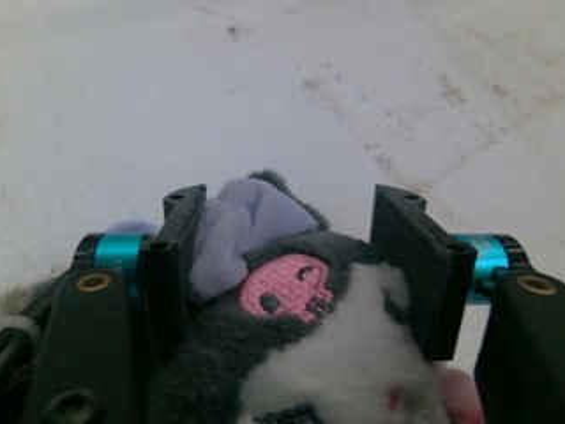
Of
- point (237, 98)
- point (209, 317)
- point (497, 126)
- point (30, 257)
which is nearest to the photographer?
point (209, 317)

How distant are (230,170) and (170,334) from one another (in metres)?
0.087

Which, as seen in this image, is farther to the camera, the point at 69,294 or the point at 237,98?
the point at 237,98

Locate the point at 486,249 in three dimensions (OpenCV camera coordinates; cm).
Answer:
(4.0, 0.8, 7.8)

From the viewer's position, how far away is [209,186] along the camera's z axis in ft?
0.472

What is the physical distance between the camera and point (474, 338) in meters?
0.122

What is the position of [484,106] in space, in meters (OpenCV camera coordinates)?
(0.104, -0.054, 0.204)

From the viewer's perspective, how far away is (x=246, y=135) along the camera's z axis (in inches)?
6.32

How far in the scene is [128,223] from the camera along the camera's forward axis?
129 millimetres

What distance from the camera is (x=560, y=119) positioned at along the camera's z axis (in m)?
0.212

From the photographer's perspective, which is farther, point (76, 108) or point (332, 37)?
point (332, 37)

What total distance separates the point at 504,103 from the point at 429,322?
0.176m

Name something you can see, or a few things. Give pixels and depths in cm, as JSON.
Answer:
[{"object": "small plush toy", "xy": [323, 352], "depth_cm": 7.5}]

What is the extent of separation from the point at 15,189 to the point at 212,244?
88mm

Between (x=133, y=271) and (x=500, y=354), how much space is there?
6.5 centimetres

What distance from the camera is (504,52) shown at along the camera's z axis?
236 millimetres

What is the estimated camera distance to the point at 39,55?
0.522ft

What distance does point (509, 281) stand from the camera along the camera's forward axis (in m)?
0.068
